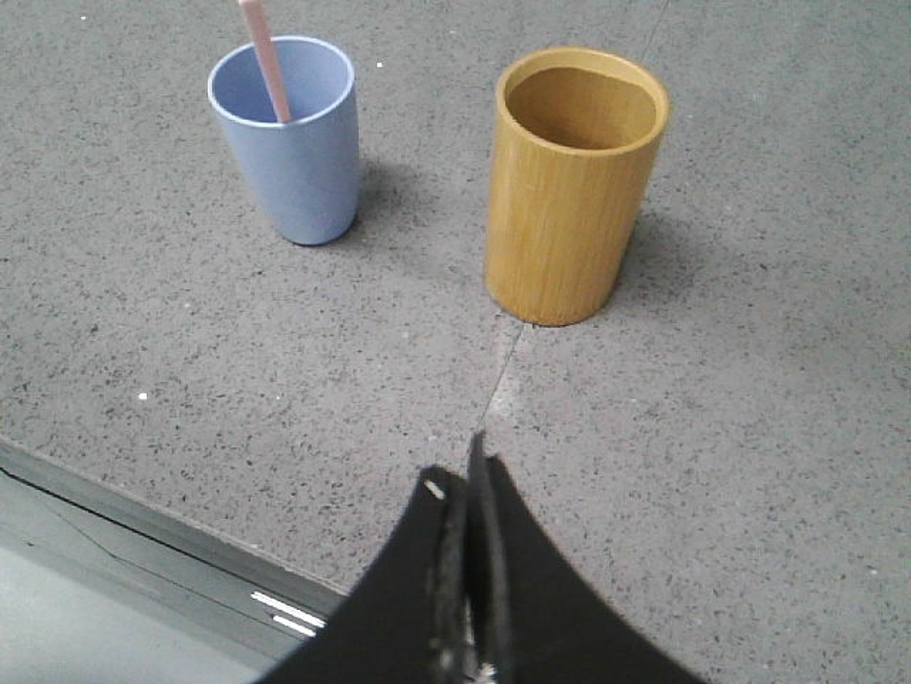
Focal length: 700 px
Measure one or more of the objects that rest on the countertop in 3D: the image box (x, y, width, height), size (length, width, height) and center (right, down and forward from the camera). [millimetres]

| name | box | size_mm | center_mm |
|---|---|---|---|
| yellow cup | [485, 47, 185, 279] | [81, 78, 131] | [58, -76, 382] |

